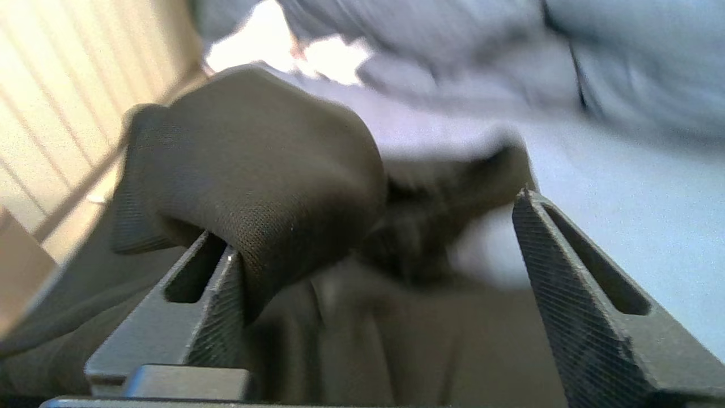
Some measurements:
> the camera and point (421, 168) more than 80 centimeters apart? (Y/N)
N
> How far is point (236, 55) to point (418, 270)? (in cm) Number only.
75.7
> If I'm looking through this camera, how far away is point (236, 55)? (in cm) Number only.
89.3
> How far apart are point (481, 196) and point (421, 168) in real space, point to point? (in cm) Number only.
8.1
